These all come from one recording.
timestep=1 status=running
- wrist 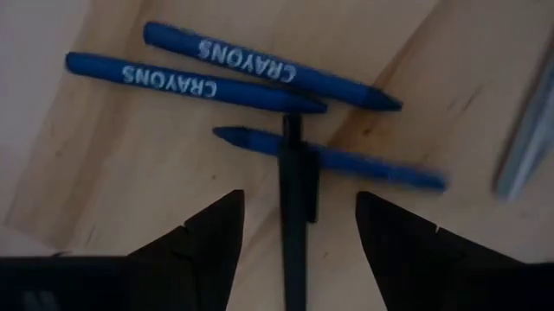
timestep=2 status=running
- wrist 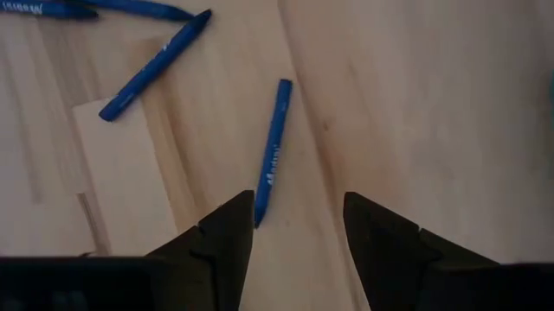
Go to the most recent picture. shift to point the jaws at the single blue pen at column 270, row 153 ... left 1.5 centimeters; up 0.2 centimeters
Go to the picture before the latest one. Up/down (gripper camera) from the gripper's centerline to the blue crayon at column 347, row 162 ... up
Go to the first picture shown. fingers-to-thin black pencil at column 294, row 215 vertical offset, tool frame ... down 0.3 centimeters
